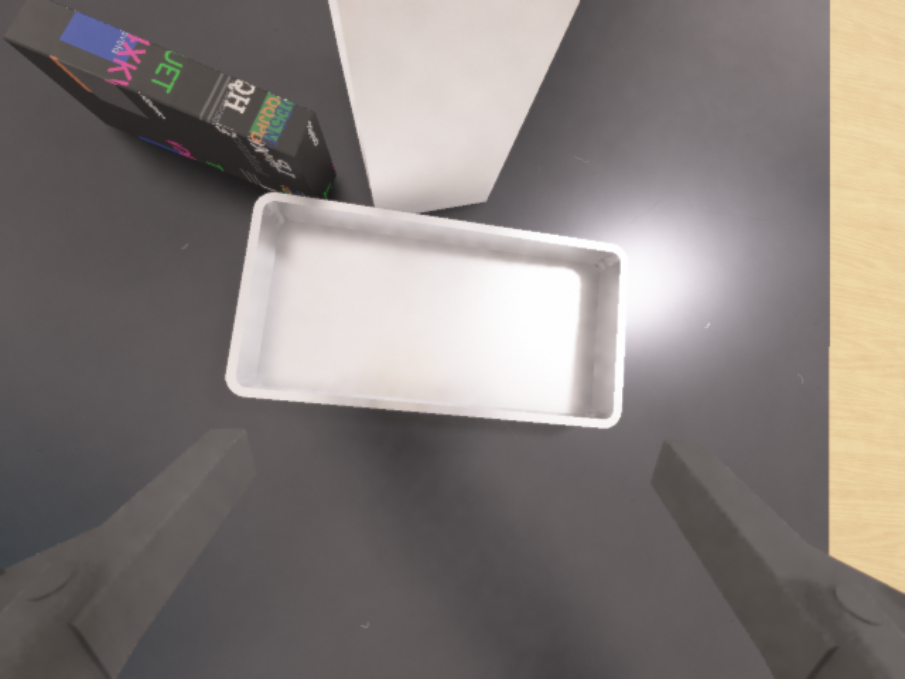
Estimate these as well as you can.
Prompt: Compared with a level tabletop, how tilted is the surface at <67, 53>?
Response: about 1°

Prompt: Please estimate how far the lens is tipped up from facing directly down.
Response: about 9°

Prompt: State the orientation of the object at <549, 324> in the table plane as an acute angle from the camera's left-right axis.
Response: about 6°

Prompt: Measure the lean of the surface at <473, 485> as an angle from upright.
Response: about 90°

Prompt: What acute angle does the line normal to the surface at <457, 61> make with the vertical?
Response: about 90°

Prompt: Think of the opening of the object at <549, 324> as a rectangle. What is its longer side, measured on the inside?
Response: about 203mm

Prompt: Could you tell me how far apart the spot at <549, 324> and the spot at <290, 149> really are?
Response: about 171mm

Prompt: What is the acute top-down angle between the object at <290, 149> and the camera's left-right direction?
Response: about 20°

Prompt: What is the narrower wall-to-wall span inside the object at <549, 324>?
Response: about 99mm

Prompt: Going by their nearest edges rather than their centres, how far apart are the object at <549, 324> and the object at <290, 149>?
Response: about 6mm

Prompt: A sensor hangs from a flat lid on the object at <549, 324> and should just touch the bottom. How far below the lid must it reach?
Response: about 24mm

